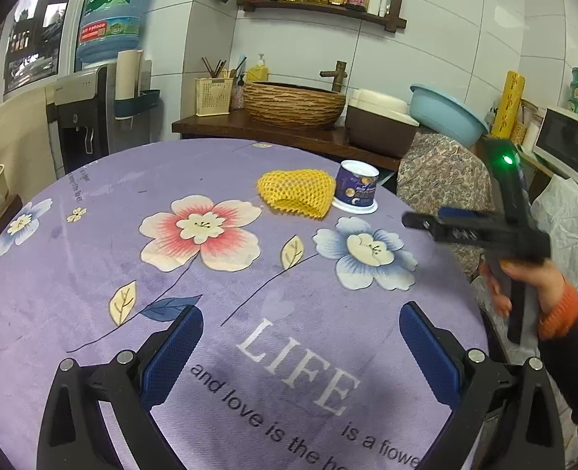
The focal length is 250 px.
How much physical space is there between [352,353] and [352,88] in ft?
3.67

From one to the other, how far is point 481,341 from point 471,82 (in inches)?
48.60

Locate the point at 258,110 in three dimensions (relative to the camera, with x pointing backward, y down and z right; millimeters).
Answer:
(-734, -413, -104)

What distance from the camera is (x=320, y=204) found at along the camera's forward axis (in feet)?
1.09

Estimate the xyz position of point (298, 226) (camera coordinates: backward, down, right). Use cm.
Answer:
(-32.4, -1.2, 1.2)

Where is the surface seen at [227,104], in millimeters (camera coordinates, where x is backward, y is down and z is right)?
(-861, -519, -249)

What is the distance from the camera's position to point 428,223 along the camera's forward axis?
21.2 centimetres

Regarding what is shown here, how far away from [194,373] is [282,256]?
0.16 metres

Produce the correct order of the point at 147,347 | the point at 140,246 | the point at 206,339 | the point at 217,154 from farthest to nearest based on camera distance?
the point at 217,154
the point at 140,246
the point at 206,339
the point at 147,347

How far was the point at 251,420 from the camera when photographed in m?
0.13

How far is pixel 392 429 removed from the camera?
13.1 cm

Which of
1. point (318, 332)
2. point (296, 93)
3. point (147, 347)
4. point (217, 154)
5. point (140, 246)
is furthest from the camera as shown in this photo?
point (296, 93)

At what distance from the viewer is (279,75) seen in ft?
3.20

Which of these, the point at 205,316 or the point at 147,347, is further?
the point at 205,316

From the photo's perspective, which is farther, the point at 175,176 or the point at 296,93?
the point at 296,93

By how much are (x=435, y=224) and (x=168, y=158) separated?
0.48 m

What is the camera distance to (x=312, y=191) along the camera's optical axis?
1.095ft

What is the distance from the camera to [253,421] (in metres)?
0.13

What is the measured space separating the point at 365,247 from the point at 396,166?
506 mm

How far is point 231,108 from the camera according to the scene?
93.7 cm

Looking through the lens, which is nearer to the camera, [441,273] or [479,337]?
[479,337]

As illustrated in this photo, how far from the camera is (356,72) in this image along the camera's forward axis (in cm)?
90.5

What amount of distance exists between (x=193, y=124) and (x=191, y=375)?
798 mm
